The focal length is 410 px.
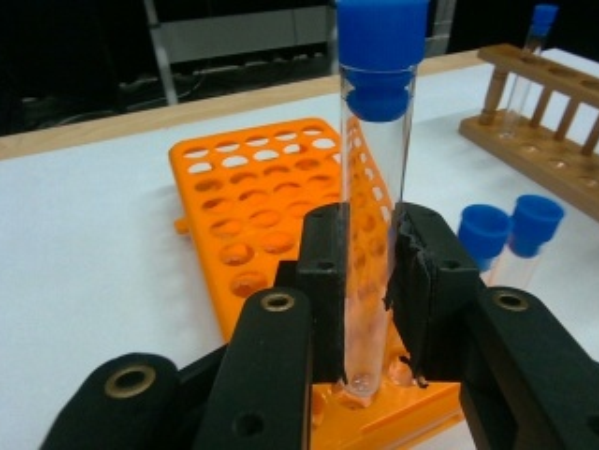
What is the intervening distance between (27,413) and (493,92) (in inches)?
16.38

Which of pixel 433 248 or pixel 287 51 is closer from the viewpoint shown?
pixel 433 248

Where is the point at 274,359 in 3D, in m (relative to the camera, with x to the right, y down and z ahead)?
(-0.004, 0.019, 0.059)

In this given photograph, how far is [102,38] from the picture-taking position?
1.460 metres

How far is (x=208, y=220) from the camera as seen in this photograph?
0.776ft

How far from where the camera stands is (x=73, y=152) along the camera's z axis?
1.290ft

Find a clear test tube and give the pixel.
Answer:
(375, 188)

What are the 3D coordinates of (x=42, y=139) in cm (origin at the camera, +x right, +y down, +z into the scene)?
(-27.2, -9.0, 45.2)

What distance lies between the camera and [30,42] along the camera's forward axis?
1596mm

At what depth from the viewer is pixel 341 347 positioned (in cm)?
8.4

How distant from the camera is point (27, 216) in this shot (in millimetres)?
322

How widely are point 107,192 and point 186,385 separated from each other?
31.4 centimetres

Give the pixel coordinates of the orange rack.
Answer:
(255,188)

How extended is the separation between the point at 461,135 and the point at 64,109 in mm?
1928

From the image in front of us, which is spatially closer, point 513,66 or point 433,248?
point 433,248

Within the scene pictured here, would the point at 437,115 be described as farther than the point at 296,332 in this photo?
Yes

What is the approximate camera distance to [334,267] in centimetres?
7.7

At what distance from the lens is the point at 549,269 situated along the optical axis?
0.866ft

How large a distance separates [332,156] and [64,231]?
0.663 feet
